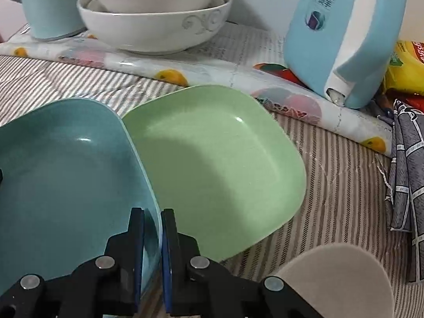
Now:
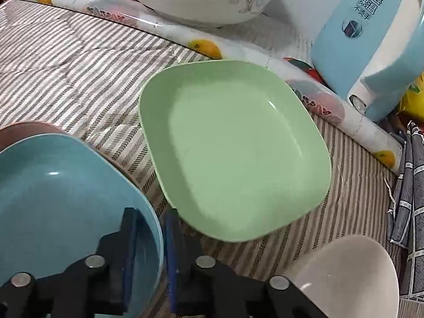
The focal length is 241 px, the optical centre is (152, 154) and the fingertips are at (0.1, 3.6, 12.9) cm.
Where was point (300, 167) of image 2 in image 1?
[276, 179]
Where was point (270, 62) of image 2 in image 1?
[235, 78]
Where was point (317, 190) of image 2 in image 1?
[292, 201]
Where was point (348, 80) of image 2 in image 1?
[322, 75]
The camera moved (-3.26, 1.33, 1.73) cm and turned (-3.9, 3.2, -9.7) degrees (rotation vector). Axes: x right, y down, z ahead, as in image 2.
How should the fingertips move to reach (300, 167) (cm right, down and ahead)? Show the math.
Same point in image 1: (276, 179)
Lens distortion: too large to triangulate
Depth by eye ~ 17.2 cm
Right of the camera ~ 12.3 cm
Down from the camera ~ 1.1 cm
Offset = (right, down, depth) - fingertips = (12.3, 1.1, 17.2) - (0.1, 3.6, 12.9) = (12.2, -2.5, 4.3) cm
Would the fingertips close on that exact spot? no
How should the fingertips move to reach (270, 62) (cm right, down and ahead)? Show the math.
Same point in image 1: (235, 78)
Lens distortion: too large to triangulate
Depth by eye ~ 20.7 cm
Right of the camera ~ 11.9 cm
Down from the camera ~ -9.2 cm
Offset = (right, down, depth) - fingertips = (11.9, -9.2, 20.7) - (0.1, 3.6, 12.9) = (11.8, -12.8, 7.8) cm
Would the fingertips close on that exact spot? no
